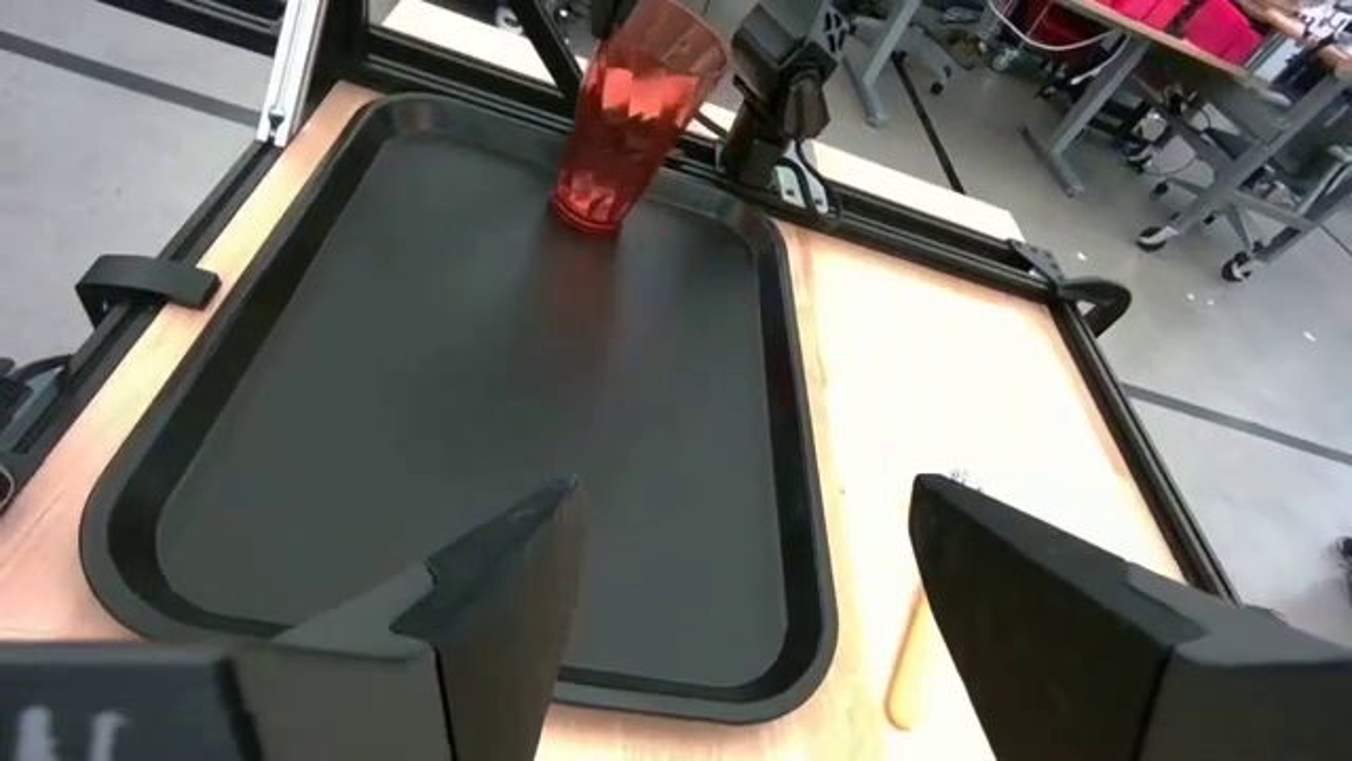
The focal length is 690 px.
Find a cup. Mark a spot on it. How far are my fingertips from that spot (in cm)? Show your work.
Where the fingertips would meet: at (745, 502), depth ~ 10.9 cm
Cup: at (630, 110), depth ~ 46.2 cm
Ahead = object depth - fingertip depth = 46.2 - 10.9 = 35.3 cm
Right of the fingertips ~ -4.2 cm
Down from the fingertips ~ -20.2 cm
Total distance = sqrt(ahead**2 + right**2 + down**2) = sqrt(35.3**2 + (-4.2)**2 + (-20.2)**2) = 40.9 cm
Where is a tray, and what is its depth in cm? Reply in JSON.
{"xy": [381, 423], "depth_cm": 37.6}
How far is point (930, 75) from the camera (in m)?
3.638
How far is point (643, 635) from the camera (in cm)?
35.2
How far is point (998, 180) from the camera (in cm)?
306.2
